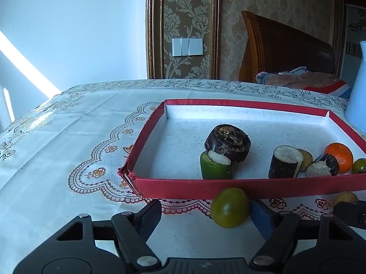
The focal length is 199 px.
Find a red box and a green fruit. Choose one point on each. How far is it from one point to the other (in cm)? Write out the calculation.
Red box: at (261, 186), depth ≈ 17.0 cm
Green fruit: at (229, 207), depth ≈ 14.4 cm
Difference in the image plane ≈ 3.3 cm
Depth difference = 17.0 − 14.4 = 2.6 cm
Straight-line distance = √(difference in the image plane² + depth difference²) = √(3.3² + 2.6²) = 4.2 cm
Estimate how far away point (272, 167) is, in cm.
20.2
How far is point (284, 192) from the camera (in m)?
0.18
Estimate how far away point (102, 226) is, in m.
0.09
